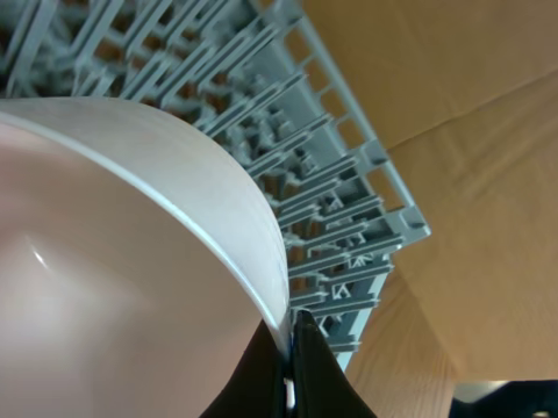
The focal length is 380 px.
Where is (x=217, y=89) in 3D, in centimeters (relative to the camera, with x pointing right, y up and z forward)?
(-6.5, 12.7, 40.0)

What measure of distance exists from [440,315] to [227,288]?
56.0 cm

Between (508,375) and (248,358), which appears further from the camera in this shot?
(508,375)

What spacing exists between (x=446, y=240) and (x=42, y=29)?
0.528 m

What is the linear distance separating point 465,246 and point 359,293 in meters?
0.215

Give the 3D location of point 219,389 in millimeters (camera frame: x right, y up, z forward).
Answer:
(-23, -69, 145)

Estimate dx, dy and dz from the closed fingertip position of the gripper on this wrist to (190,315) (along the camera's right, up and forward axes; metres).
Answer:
(-0.035, -0.008, 0.054)

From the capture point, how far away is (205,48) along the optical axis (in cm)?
39.5

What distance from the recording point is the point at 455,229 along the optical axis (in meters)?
0.531

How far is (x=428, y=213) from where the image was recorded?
1.770ft

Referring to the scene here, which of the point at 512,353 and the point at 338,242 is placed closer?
the point at 338,242

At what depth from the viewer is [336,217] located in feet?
1.510

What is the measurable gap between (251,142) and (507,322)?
18.08 inches

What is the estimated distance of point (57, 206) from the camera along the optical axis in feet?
0.464

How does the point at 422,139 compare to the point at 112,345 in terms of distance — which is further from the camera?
the point at 422,139

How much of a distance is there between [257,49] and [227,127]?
11.1 centimetres

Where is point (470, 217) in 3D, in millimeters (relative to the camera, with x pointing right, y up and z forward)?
(262, -12, 514)

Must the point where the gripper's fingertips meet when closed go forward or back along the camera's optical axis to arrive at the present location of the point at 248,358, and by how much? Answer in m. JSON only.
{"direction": "back", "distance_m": 0.025}

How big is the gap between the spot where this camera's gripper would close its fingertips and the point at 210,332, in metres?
0.059

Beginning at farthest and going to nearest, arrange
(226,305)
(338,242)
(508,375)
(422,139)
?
(508,375) → (422,139) → (338,242) → (226,305)

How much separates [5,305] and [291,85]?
0.334m

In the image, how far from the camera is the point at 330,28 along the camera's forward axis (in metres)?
0.497

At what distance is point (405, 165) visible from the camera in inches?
20.76

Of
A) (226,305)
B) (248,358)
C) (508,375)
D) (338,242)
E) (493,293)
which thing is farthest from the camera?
(508,375)

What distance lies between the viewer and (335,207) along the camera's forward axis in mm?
471

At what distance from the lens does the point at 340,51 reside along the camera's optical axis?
0.505 m

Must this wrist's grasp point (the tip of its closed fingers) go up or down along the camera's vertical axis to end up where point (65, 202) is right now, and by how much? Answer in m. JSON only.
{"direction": "up", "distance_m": 0.037}
